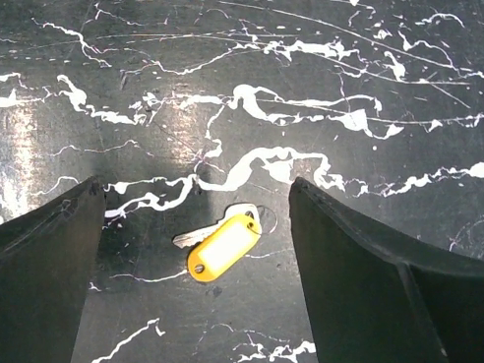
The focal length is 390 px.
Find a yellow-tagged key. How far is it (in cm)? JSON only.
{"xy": [239, 234], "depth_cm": 23.0}
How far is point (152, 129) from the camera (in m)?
0.226
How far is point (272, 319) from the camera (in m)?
0.237
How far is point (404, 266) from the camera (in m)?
0.068
